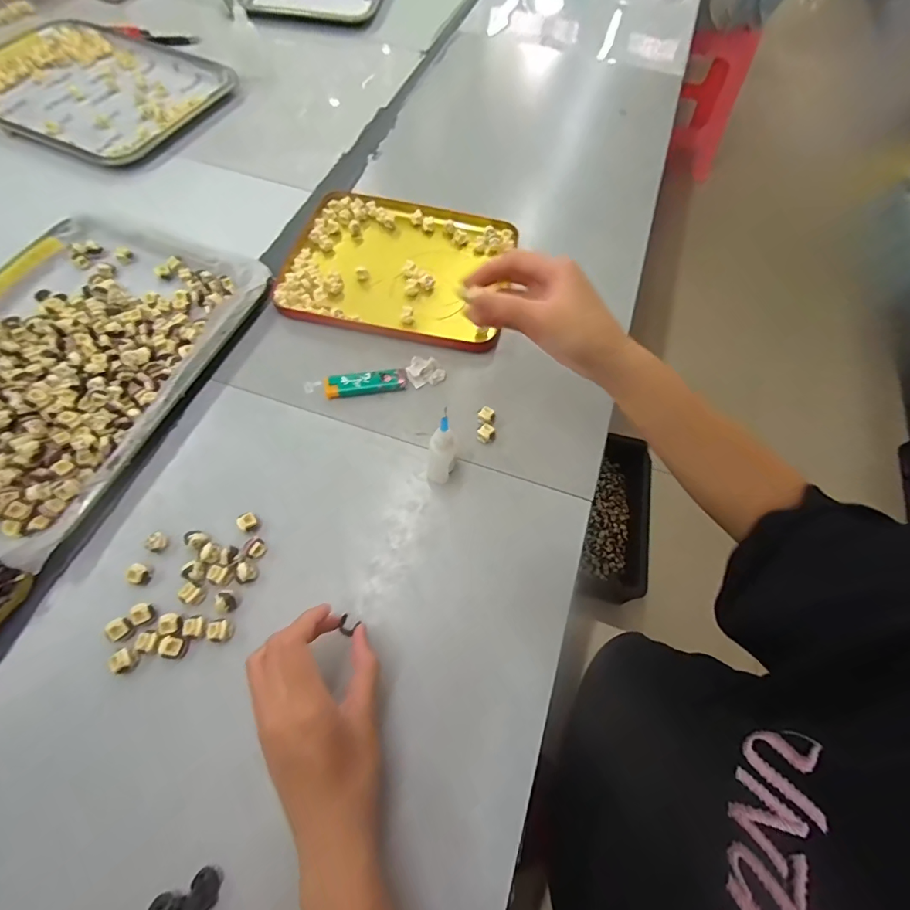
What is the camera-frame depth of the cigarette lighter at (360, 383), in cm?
45.0
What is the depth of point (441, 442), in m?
0.368
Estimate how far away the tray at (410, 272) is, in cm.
52.1
